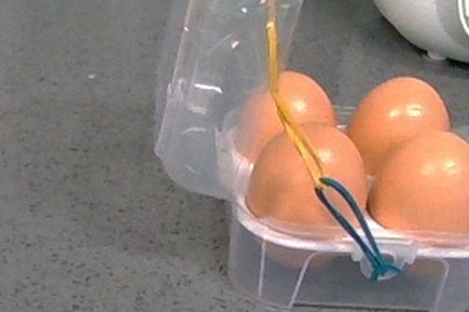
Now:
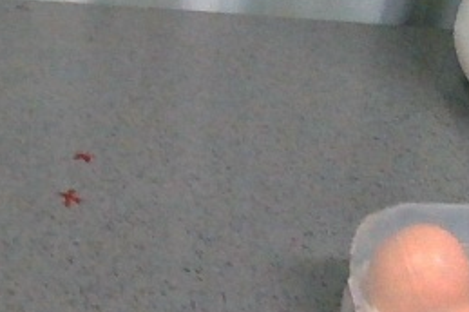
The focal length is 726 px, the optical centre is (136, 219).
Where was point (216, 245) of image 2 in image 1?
[107, 131]
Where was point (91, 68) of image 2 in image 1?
[9, 1]
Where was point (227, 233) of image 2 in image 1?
[120, 122]
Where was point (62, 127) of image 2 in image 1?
out of view
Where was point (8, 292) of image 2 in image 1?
out of view
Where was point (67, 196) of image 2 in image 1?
out of view
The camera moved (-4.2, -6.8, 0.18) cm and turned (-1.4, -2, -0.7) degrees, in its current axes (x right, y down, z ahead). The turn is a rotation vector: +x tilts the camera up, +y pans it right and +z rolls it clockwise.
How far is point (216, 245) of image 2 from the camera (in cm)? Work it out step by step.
In image 1: (107, 131)
Lens distortion: small
With the camera's turn undone = (107, 131) rotated by (1.4, 2, 0.7) degrees = (133, 113)
Disparity in y = 113 - 245 = -132 px
Pixels from centre = 113 - 219 = -106 px
Depth = (focal length · move down - pixels from centre · move ahead) / disparity = (726 · (-6.8) - (-106) · 0.18) / (-132) = (-4936.8 - (-19.08)) / (-132) = -4917.72 / (-132) = 37.3 cm
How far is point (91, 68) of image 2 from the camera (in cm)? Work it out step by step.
In image 1: (9, 1)
Lens distortion: small
With the camera's turn undone = (9, 1) rotated by (1.4, 2, 0.7) degrees = (37, -19)
Disparity in y = -19 - 68 = -87 px
Pixels from centre = -19 - 219 = -238 px
Depth = (focal length · move down - pixels from centre · move ahead) / disparity = (726 · (-6.8) - (-238) · 0.18) / (-87) = (-4936.8 - (-42.84)) / (-87) = -4893.96 / (-87) = 56.3 cm
